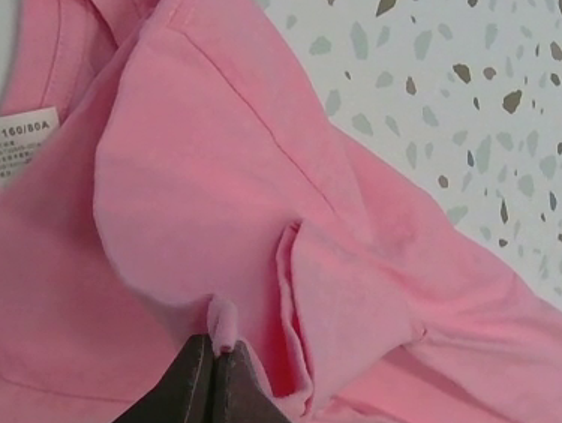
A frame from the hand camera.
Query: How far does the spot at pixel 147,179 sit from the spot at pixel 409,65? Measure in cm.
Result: 19.9
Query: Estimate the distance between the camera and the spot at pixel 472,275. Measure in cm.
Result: 38.6
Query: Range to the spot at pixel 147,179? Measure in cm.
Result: 23.8
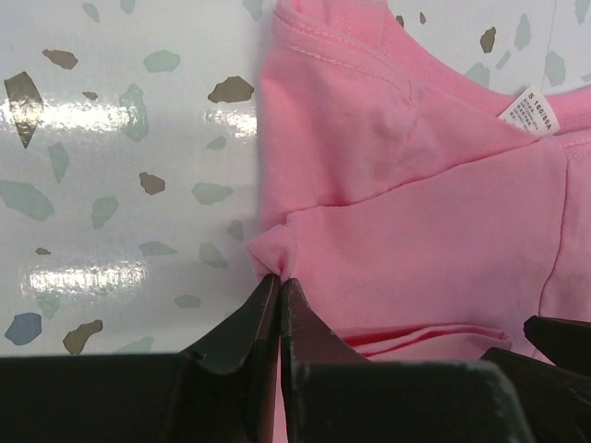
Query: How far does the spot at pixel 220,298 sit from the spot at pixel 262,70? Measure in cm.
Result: 10.3
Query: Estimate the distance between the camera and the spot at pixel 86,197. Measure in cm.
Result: 14.7
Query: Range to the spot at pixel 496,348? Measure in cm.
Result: 16.1
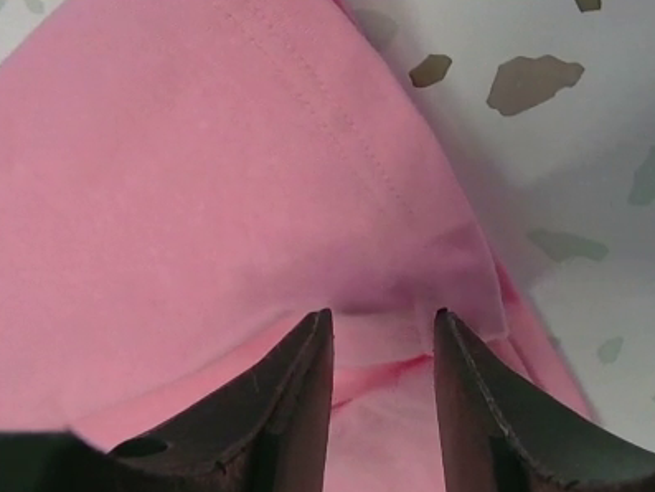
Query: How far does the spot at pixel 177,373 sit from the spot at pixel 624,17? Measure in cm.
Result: 16.0
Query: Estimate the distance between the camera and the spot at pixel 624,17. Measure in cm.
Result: 12.5
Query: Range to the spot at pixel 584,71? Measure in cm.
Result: 13.3
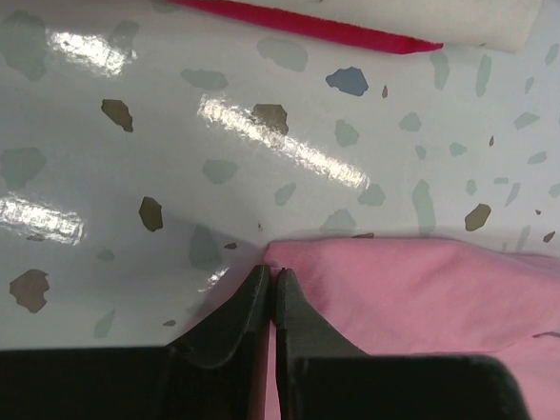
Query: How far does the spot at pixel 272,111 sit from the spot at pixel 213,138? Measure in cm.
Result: 2.6
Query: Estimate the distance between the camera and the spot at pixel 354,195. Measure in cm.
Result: 17.2
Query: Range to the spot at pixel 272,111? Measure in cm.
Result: 14.9
